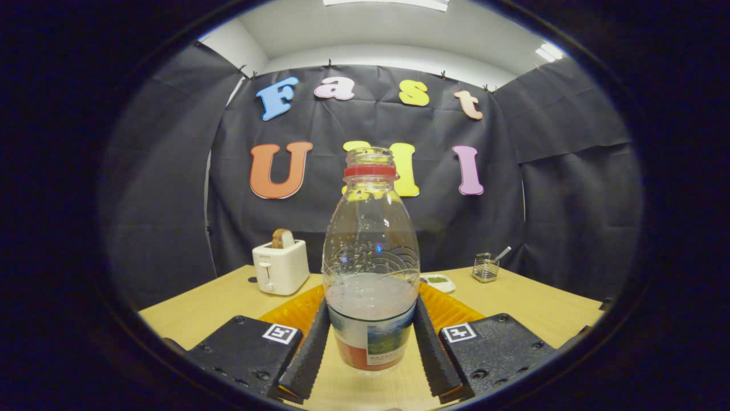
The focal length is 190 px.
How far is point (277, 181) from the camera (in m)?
0.76
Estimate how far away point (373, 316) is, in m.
0.08
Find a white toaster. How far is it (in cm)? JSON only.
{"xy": [280, 263], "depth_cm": 45.7}
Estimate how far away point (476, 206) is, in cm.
84.3
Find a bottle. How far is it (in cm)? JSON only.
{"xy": [371, 260], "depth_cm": 8.7}
